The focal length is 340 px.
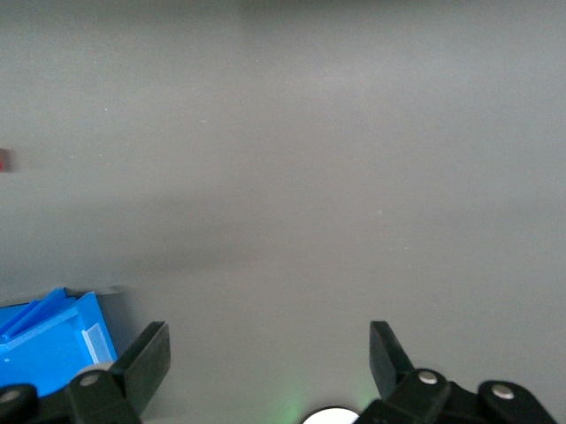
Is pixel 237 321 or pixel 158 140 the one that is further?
pixel 237 321

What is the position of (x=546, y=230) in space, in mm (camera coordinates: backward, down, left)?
(-614, 32, -474)

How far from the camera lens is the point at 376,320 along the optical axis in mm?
651

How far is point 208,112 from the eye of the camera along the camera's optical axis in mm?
513

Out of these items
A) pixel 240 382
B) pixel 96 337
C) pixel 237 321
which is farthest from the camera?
pixel 240 382

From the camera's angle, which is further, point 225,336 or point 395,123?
point 225,336

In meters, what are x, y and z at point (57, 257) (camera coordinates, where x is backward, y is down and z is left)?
(-0.571, 0.074, 0.384)

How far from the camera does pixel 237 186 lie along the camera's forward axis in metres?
0.55

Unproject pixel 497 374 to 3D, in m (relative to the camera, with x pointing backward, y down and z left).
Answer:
(-0.715, 0.342, -0.448)

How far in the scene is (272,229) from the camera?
0.58 m

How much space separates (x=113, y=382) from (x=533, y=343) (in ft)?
2.76

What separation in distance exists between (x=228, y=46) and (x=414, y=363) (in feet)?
2.21

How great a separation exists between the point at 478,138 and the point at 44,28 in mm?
664

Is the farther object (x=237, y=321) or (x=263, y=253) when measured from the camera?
(x=237, y=321)

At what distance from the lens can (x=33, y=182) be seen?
0.53 meters

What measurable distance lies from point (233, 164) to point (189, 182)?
2.96 inches

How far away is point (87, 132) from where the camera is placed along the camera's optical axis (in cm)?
51.2

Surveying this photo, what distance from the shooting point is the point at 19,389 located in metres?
0.10

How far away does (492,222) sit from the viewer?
600 millimetres

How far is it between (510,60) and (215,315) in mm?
642

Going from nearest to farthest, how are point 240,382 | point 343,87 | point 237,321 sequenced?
point 343,87
point 237,321
point 240,382

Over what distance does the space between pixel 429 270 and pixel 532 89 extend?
0.34 meters

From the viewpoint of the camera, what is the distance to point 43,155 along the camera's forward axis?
0.52 meters
